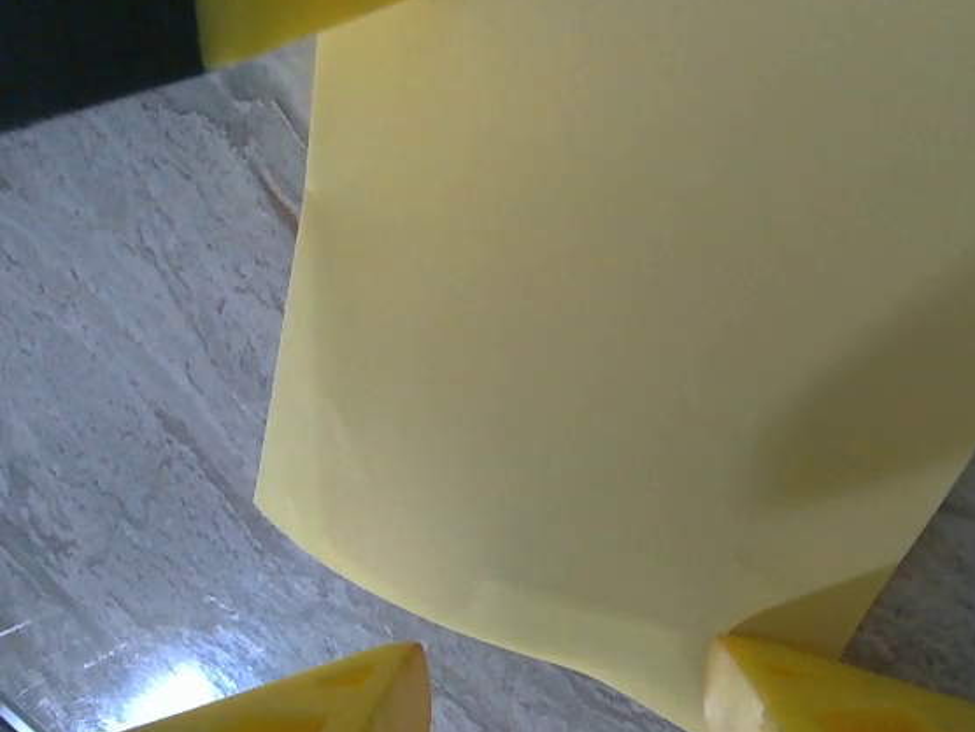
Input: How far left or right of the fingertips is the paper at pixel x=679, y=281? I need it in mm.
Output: For the paper at pixel x=679, y=281: 13 millimeters to the right.
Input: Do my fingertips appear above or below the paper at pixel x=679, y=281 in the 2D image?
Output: In the 2D image, the fingertips are below the paper at pixel x=679, y=281.
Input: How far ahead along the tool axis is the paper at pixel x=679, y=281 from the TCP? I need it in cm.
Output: Still 1.2 centimeters.
